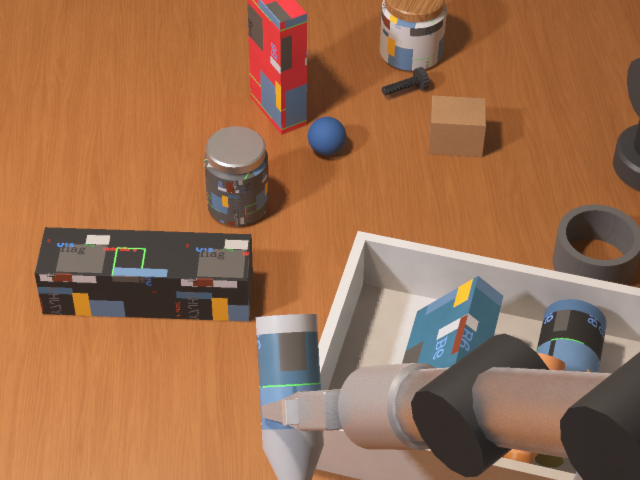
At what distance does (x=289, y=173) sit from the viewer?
1.744 m

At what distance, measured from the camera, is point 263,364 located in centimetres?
124.2

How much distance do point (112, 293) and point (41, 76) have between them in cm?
42.3

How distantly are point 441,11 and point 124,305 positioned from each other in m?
0.568

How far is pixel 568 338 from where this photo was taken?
148.7 centimetres

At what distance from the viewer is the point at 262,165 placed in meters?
1.636

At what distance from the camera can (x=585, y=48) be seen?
75.17 inches

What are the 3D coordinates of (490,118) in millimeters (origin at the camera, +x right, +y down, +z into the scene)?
(213, -152, 1815)

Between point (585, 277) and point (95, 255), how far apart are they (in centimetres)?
52.2

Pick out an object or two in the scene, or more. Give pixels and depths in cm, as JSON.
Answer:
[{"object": "ball", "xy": [327, 136], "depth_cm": 173.2}]

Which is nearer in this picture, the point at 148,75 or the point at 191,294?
the point at 191,294

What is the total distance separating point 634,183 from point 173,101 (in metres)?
0.577

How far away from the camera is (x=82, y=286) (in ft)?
5.097

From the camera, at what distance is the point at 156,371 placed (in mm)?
1539

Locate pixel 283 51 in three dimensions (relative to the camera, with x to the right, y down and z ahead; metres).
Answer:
(-0.043, -0.220, 1.695)

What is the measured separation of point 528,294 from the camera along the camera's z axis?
1.563 meters

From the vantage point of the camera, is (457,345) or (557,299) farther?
(557,299)

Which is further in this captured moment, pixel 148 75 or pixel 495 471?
pixel 148 75
